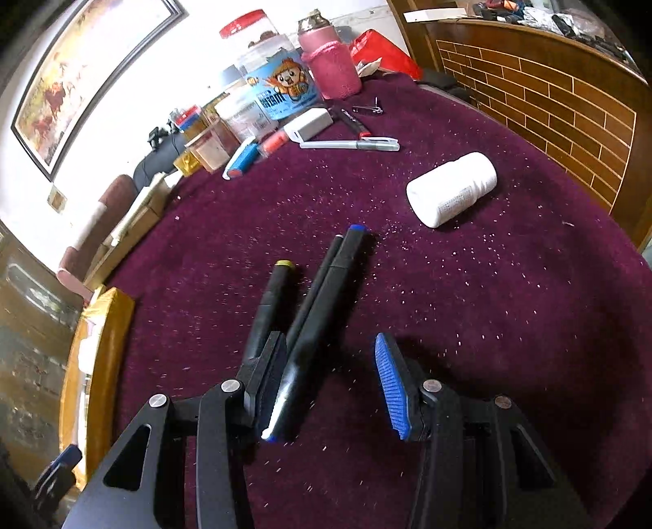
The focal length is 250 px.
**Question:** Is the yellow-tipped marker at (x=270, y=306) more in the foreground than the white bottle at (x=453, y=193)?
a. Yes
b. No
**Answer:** b

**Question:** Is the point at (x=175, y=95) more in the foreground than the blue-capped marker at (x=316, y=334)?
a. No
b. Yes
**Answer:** a

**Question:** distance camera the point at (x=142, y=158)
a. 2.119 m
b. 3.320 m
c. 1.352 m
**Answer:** c

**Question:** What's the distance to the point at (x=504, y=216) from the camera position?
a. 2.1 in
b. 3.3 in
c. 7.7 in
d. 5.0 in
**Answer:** d

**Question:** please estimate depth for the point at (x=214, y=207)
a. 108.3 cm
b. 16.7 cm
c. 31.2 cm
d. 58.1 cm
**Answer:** c

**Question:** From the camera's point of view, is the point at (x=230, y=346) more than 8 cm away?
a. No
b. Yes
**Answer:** b

